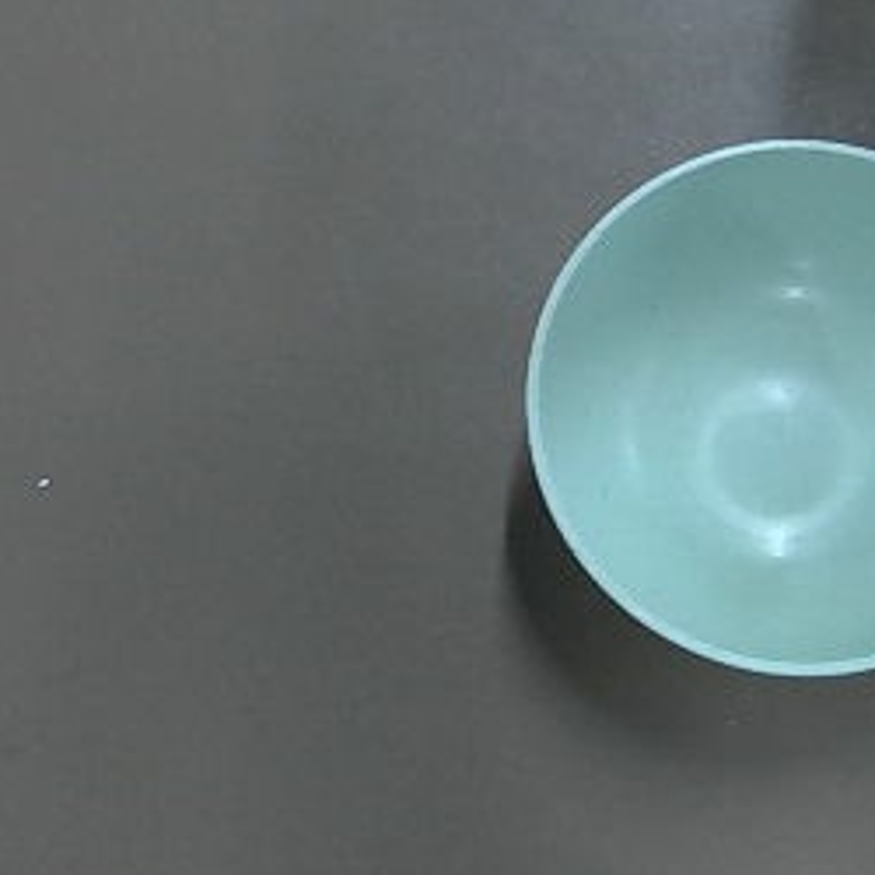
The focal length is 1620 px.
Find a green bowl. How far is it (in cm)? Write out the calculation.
Location: (803, 383)
Edges: (801, 141), (801, 673)
Size in the image = 673 - 141 = 532 px
Real size ~ 13.4 cm
Depth = focal length * real size / size in the image = 1620 * 13.4 / 532 = 40.8 cm
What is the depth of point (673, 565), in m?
0.42
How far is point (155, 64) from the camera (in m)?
0.48
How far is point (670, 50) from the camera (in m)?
0.48
